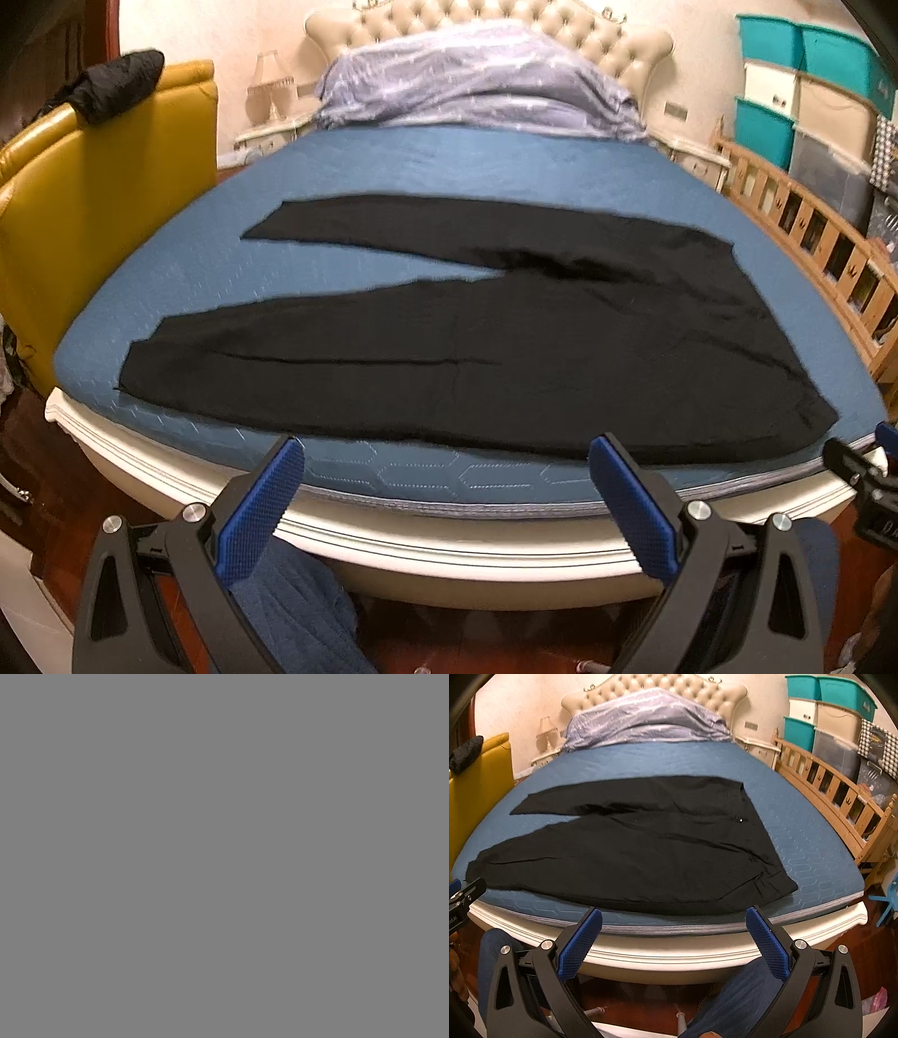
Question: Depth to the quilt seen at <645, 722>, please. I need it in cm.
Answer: 102.5 cm

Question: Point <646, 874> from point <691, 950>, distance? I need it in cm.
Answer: 16.6 cm

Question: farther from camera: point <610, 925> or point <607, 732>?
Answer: point <607, 732>

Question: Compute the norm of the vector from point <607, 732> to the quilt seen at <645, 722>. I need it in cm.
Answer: 35.4 cm

